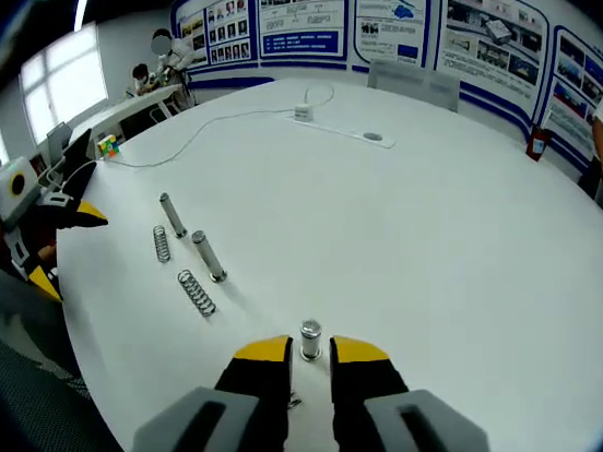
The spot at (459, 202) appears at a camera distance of 28.0 centimetres.
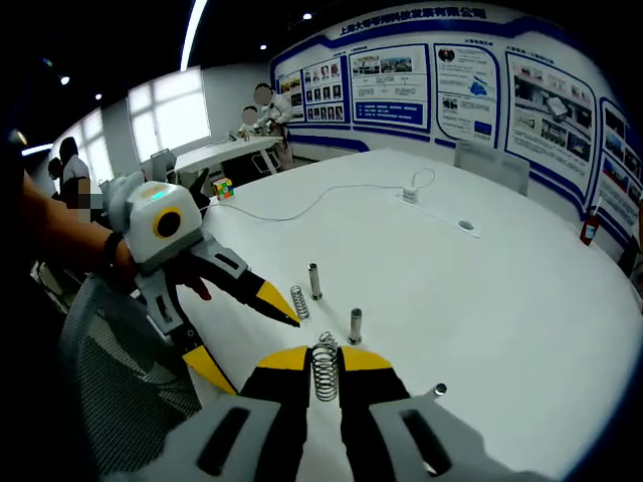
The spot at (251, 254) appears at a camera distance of 38.7 centimetres.
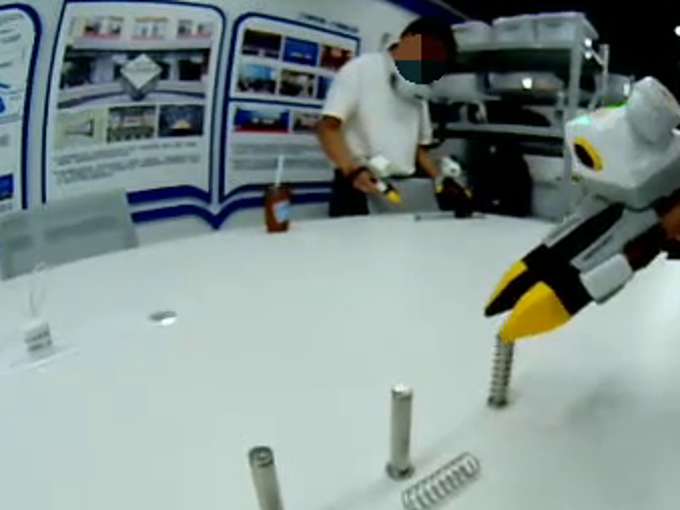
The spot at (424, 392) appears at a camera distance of 32.3 centimetres.
